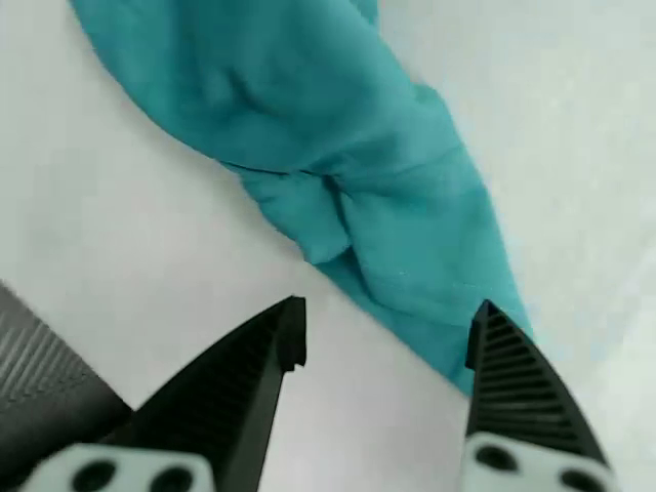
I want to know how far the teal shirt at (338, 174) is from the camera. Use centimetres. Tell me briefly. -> The camera sees the teal shirt at (338, 174) at a depth of 18.1 cm.
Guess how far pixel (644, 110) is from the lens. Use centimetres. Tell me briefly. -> The range from the camera to pixel (644, 110) is 17.4 cm.
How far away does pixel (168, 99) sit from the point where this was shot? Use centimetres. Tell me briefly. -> Pixel (168, 99) sits 20.8 cm from the camera.
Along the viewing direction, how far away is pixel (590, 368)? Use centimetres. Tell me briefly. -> Relative to the camera, pixel (590, 368) sits at a depth of 18.1 cm.
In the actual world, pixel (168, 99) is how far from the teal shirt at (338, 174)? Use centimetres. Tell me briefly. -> Going straight from pixel (168, 99) to the teal shirt at (338, 174) covers 8.9 cm.
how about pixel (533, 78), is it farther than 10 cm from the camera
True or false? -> True.
